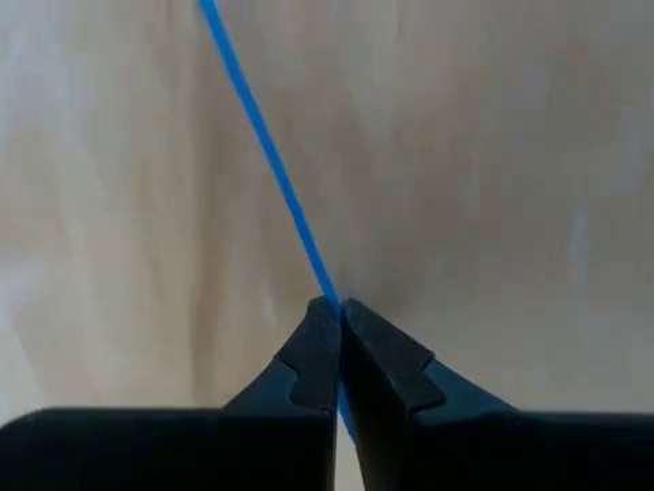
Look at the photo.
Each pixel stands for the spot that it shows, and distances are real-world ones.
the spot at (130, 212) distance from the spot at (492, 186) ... 10.1 cm
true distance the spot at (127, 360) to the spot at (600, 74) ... 16.3 cm
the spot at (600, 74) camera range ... 8.9 cm
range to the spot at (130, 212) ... 13.1 cm
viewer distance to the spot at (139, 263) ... 13.8 cm
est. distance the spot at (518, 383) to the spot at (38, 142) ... 15.6 cm
